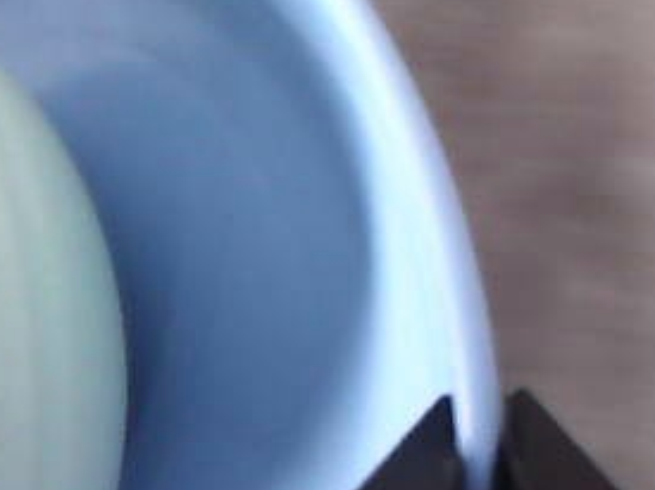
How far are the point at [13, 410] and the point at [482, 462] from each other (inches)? 2.1
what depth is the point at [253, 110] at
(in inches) 6.1
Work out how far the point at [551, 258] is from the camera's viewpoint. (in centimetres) 22.8
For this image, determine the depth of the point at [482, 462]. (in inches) 4.2
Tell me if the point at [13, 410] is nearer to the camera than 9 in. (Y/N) Y.
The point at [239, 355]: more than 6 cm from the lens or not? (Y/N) Y.
